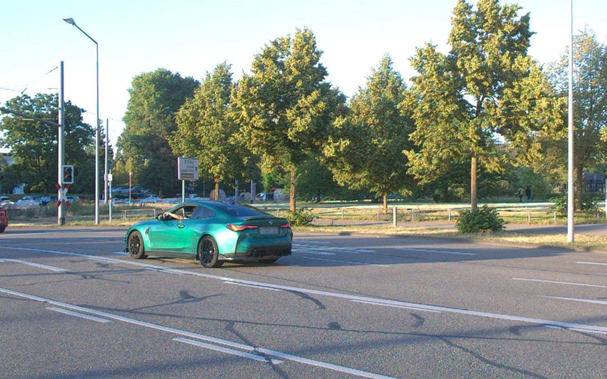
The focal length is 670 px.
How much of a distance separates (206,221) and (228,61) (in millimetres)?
32602

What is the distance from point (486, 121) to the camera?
25.2 m

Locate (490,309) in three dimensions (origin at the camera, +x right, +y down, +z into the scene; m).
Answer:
(2.60, 1.59, 9.22)

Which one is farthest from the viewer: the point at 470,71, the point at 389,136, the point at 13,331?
the point at 389,136

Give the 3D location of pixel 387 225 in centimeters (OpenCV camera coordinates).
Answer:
(406, 168, 3238)

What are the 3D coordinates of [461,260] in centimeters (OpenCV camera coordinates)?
(396, 171, 1670)

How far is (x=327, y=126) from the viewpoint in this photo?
32699 millimetres

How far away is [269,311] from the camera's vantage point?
8.98 m

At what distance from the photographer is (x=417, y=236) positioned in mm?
25816

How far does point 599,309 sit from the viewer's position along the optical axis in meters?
9.26

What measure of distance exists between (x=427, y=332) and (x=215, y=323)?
2.54 m

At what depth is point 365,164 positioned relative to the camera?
33539 millimetres

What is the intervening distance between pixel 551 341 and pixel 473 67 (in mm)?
18435

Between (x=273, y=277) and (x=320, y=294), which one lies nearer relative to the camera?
(x=320, y=294)

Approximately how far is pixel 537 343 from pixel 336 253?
11745 millimetres

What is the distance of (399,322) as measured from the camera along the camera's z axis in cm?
821

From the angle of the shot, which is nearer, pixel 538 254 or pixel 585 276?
pixel 585 276

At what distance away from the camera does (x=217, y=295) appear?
10.5m

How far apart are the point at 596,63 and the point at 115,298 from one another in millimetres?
27500

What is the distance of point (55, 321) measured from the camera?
26.7 ft

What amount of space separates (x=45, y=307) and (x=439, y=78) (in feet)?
59.1

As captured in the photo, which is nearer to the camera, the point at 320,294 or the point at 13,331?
the point at 13,331

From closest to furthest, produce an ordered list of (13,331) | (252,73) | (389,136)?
(13,331)
(252,73)
(389,136)
